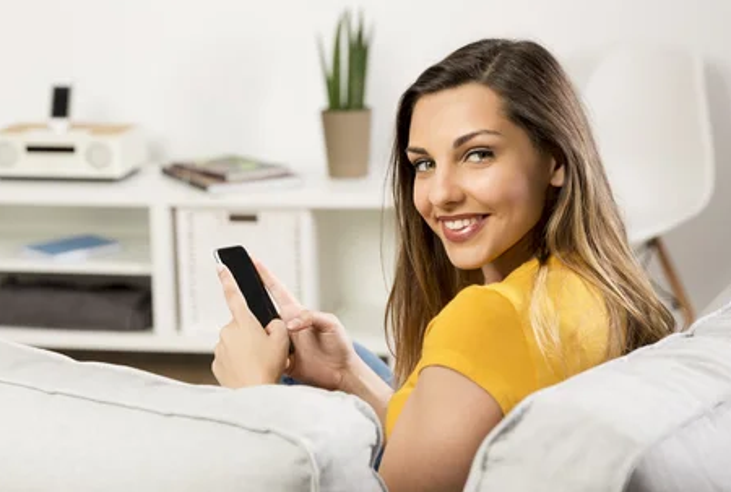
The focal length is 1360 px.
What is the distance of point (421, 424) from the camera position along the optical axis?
1.10 meters

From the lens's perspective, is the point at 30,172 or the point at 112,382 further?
the point at 30,172

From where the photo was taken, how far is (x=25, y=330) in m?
3.85

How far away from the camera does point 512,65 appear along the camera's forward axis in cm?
157

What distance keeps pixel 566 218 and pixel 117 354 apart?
2.85m

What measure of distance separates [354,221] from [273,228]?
1.10 ft

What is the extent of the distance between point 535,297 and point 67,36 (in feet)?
9.71

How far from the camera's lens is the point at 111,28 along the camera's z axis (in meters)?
4.01

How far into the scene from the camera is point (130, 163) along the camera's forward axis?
3846mm

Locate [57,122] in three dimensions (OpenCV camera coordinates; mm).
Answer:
(-870, -349, 3816)

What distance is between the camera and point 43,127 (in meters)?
3.95

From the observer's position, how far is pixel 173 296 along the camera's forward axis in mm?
3739

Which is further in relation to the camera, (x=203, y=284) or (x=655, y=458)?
(x=203, y=284)

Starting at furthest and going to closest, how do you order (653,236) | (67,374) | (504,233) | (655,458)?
(653,236)
(504,233)
(67,374)
(655,458)

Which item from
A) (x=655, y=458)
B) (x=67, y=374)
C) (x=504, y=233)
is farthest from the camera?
(x=504, y=233)

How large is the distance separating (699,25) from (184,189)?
4.89ft

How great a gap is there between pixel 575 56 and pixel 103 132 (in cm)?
135

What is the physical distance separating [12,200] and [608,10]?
68.2 inches

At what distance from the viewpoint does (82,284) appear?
156 inches

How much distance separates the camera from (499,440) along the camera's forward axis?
88cm

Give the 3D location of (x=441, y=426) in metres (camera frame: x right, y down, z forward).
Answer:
(0.06, 0.14, 1.09)

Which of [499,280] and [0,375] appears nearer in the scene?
[0,375]

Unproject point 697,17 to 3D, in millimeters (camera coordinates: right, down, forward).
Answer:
(916, -632, 3769)
